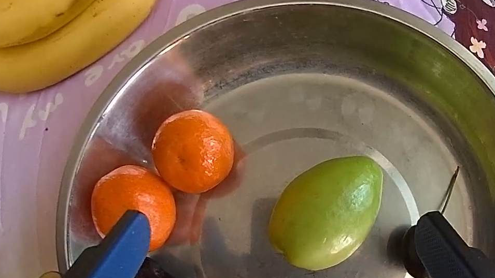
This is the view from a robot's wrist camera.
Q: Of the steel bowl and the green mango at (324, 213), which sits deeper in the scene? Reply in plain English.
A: Comparing how far the steel bowl and the green mango at (324, 213) are from the camera, the farther is the steel bowl.
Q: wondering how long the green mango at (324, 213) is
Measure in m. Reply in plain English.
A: The longest side of the green mango at (324, 213) is approximately 0.052 m.
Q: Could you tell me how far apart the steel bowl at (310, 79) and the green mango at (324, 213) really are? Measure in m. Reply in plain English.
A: Going straight from the steel bowl at (310, 79) to the green mango at (324, 213) covers 0.075 m.
